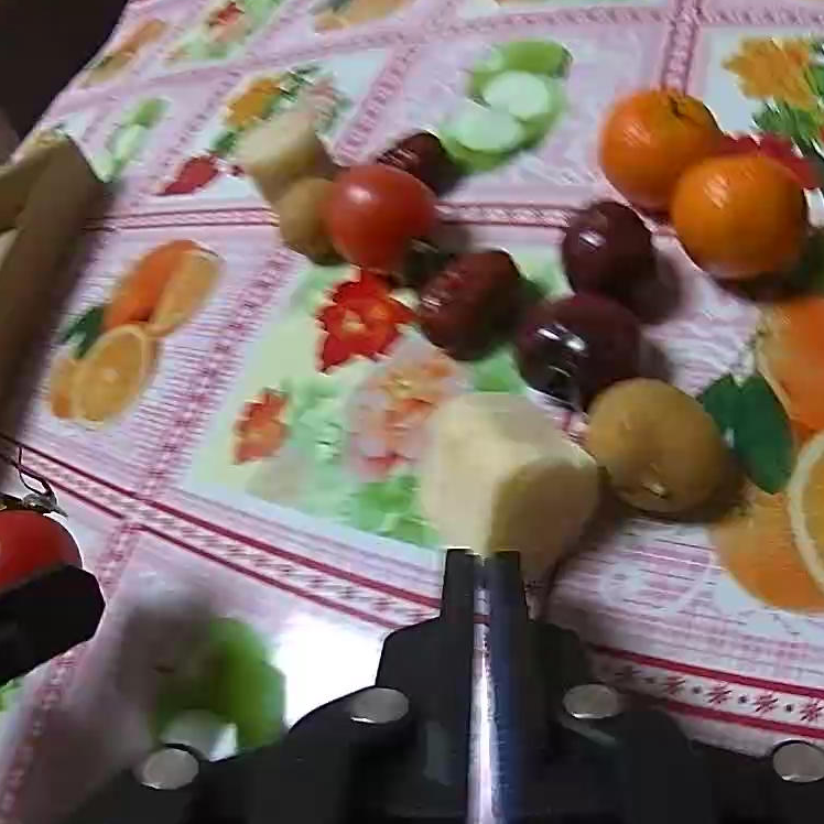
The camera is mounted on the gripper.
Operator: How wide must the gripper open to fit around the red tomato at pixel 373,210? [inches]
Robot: Approximately 1.2 in
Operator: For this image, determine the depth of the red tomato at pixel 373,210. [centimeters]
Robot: Approximately 18.6 cm
